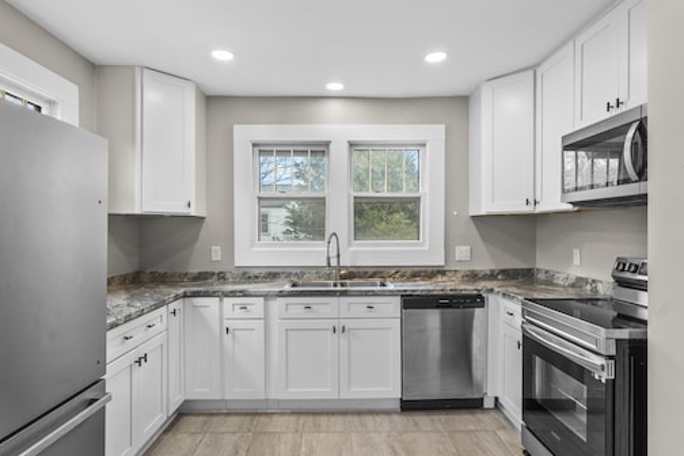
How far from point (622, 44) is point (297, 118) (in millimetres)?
2317

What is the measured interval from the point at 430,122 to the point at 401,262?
1.22m

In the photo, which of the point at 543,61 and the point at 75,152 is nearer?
the point at 75,152

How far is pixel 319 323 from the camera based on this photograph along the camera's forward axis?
9.99 feet

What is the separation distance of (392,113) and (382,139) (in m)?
0.25

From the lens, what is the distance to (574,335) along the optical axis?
1.90 m

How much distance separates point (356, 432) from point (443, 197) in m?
1.97

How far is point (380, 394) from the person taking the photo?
304cm

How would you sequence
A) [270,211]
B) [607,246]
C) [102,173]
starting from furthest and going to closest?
[270,211]
[607,246]
[102,173]

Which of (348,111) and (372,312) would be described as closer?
(372,312)

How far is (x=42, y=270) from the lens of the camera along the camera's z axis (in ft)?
3.82

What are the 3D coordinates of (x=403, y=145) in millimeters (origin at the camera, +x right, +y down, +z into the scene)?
(539, -714, 3726)

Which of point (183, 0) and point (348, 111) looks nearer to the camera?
point (183, 0)

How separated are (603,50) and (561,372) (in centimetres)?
168

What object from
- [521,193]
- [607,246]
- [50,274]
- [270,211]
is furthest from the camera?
[270,211]

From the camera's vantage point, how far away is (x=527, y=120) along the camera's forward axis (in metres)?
3.09

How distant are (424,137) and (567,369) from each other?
87.4 inches

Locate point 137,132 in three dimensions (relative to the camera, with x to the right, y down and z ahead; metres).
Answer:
(-1.42, -0.66, 2.98)

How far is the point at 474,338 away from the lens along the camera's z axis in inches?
119

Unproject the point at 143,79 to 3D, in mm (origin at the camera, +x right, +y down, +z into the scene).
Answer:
(-1396, -1043, 3018)

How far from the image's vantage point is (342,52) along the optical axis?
2.74 metres

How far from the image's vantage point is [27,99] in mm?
2406

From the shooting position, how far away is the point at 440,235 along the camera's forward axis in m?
3.63
